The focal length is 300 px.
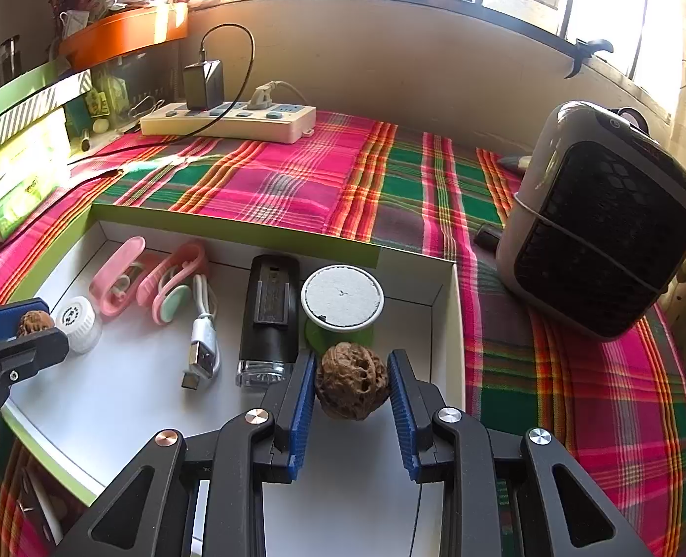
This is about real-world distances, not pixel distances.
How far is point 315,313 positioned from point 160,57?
58.9cm

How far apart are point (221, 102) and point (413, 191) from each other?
294 millimetres

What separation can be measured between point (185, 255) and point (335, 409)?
11.5 cm

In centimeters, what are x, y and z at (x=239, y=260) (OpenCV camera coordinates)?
(-5.7, -1.0, 16.2)

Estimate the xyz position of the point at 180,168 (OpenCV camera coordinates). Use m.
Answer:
(-0.161, -0.109, 0.257)

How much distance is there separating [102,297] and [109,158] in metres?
0.288

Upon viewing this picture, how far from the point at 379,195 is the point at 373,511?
0.720 feet

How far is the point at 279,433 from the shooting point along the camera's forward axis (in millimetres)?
72

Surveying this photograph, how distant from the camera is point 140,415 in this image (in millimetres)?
106

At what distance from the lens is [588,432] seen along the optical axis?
0.113m

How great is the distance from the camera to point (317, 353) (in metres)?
0.124

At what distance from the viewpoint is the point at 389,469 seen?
0.344 ft

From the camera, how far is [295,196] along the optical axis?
0.739 feet

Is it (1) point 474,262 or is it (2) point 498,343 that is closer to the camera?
(2) point 498,343

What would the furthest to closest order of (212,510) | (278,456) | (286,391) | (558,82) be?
(558,82)
(286,391)
(278,456)
(212,510)

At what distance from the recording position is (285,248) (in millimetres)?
151

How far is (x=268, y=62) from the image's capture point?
0.415 metres

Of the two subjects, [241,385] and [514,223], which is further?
[514,223]

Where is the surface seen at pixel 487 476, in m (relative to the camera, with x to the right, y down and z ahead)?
(0.032, 0.045, 0.052)

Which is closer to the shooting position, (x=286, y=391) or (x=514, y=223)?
(x=286, y=391)

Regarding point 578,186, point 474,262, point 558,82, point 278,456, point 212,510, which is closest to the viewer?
point 212,510

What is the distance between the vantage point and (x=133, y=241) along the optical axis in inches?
5.68

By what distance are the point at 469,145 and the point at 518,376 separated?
0.347 metres
